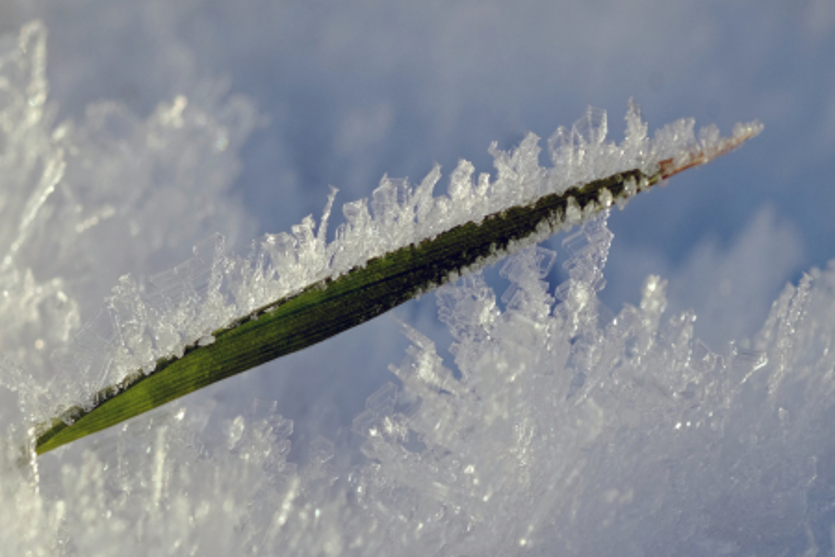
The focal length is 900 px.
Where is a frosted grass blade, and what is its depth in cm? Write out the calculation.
Pixel: (359, 294)
Edge pixels: (36, 444), (754, 127)
Size in the image = sqrt((754 - 36)**2 + (444 - 127)**2) = 785 px
Real size ~ 6.0 cm
Distance from the camera = focal length * real size / size in the image = 900 * 6.0 / 785 = 6.9 cm
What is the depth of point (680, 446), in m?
0.09
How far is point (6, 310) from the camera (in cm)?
8.5
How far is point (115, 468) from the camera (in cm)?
8.0
